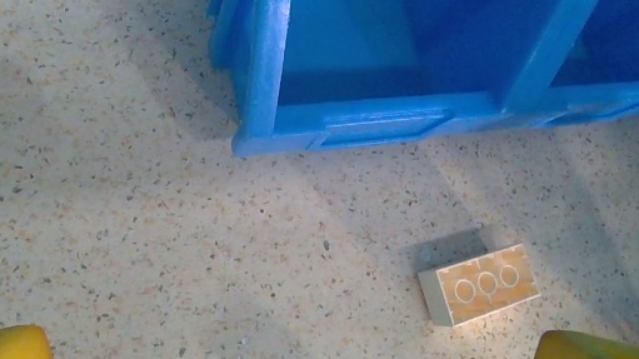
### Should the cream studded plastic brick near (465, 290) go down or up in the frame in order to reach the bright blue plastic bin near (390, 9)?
Up.

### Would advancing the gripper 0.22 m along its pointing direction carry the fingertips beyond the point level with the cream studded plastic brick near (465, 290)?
Yes.

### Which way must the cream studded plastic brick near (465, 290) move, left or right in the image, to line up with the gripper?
Left.

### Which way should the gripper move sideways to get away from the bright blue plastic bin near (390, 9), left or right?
Left.

